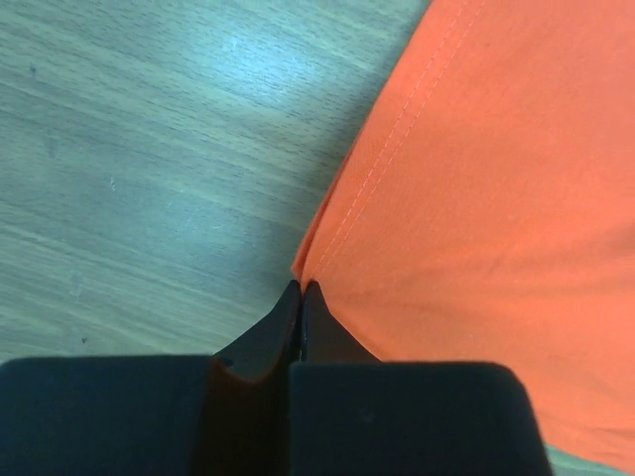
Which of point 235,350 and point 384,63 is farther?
point 384,63

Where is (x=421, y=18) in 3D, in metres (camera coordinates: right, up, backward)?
(0.037, 0.082, -0.139)

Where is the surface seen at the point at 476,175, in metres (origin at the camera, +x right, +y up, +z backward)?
(0.063, 0.027, -0.155)

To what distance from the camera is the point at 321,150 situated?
0.502ft

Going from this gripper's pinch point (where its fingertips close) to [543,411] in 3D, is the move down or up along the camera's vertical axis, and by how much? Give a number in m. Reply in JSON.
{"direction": "down", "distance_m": 0.068}

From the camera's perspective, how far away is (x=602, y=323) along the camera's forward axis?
178 mm

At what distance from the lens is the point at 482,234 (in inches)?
6.34

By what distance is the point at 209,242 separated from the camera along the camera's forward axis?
0.536 feet

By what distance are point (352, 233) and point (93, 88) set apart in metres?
0.114

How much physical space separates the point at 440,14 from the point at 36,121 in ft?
0.513

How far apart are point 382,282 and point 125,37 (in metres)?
0.136

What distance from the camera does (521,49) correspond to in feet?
0.463

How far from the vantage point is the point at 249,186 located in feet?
0.514

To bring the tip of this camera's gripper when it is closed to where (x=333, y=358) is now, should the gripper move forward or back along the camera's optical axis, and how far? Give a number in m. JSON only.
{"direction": "back", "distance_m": 0.072}

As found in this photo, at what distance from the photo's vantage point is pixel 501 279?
167 mm

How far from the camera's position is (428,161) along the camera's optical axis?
0.153 m

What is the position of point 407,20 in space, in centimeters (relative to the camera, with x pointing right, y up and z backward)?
(3.2, 8.1, -13.9)

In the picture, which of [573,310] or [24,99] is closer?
[24,99]

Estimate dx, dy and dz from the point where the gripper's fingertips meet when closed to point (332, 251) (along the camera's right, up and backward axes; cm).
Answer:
(1.1, 1.3, -1.4)

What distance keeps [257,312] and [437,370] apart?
0.483 feet

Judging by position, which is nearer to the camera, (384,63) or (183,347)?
(384,63)

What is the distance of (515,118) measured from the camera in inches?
5.85

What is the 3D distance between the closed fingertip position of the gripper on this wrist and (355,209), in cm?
3.7

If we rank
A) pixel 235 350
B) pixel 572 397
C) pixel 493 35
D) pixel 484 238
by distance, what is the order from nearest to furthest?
pixel 235 350, pixel 493 35, pixel 484 238, pixel 572 397

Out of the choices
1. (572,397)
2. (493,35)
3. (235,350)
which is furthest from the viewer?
(572,397)

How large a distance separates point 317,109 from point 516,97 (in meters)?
0.076

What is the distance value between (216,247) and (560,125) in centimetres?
14.6
